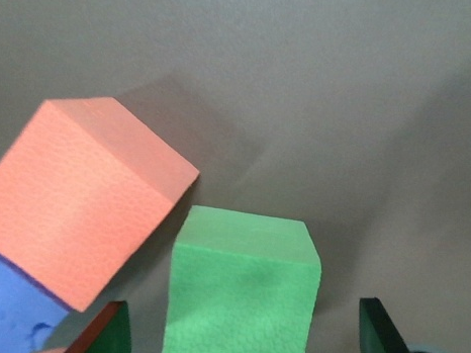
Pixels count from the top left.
I need the length of the orange block located at column 83, row 185. [mm]
81
Not the length, the width: how wide is the orange block located at column 83, row 185? [mm]
58
Tell me the distance between the camera and the green block located at column 245, row 271. [mm]
152
